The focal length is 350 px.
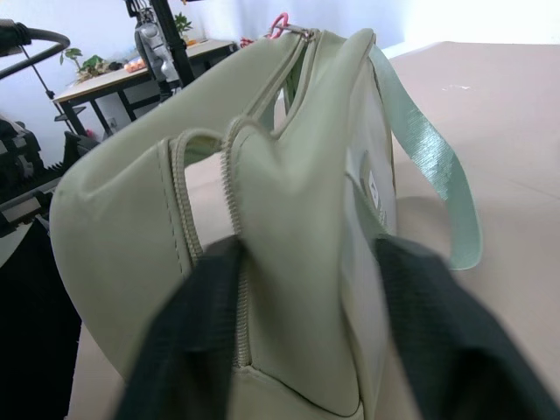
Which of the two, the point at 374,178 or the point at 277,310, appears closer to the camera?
the point at 277,310

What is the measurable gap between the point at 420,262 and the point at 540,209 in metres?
0.23

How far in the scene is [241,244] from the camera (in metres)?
0.09

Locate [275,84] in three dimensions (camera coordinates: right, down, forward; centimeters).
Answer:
(0.0, -5.9, 16.2)

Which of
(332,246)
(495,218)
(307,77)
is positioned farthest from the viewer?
(495,218)

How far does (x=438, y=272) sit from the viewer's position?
0.251ft

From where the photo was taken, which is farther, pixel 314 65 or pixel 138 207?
pixel 314 65

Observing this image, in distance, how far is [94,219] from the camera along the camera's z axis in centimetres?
9.2

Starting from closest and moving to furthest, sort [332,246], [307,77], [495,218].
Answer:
[332,246]
[307,77]
[495,218]

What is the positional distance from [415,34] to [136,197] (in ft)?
2.96

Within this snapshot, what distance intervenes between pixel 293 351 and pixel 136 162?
67 mm

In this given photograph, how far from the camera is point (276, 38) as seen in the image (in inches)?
7.24

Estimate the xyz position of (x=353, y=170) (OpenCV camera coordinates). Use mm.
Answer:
(26, -13, 116)

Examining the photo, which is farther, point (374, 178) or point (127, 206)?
point (374, 178)

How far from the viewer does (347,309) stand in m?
0.09

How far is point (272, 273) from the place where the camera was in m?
0.09

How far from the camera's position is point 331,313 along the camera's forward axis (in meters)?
0.09

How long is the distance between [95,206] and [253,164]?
0.143ft

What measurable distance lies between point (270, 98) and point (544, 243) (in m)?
0.20

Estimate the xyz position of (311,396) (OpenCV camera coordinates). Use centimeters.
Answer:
(1.0, 5.4, 9.8)

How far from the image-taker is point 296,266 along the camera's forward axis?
0.289ft

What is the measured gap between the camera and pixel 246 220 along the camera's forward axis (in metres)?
0.09

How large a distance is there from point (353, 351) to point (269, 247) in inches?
1.46
